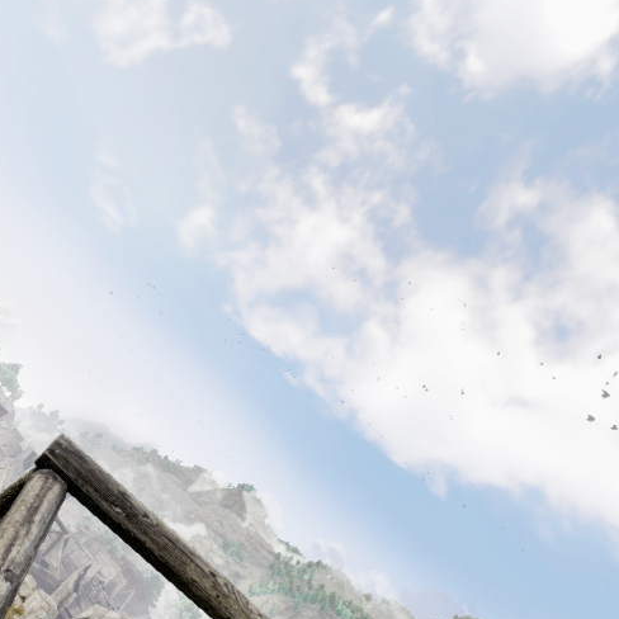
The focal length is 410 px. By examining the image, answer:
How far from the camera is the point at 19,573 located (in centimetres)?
382

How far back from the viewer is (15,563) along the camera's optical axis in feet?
12.5

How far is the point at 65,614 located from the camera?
47.6 m

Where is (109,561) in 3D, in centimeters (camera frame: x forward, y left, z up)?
(6963, 3354, -4093)

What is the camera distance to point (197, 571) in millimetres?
5708

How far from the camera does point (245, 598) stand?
6.08 metres

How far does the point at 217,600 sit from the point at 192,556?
663 mm

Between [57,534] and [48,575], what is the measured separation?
19.3ft

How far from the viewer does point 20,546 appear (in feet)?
13.1

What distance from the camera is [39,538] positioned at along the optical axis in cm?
427

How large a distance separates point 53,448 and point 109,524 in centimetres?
121

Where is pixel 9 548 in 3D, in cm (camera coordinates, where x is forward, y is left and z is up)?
(387, 282, -219)

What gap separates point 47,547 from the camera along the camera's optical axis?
155ft

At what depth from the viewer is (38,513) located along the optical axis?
173 inches

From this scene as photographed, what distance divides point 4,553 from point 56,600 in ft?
120

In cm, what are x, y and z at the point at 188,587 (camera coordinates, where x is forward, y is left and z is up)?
(564, 164, -362)
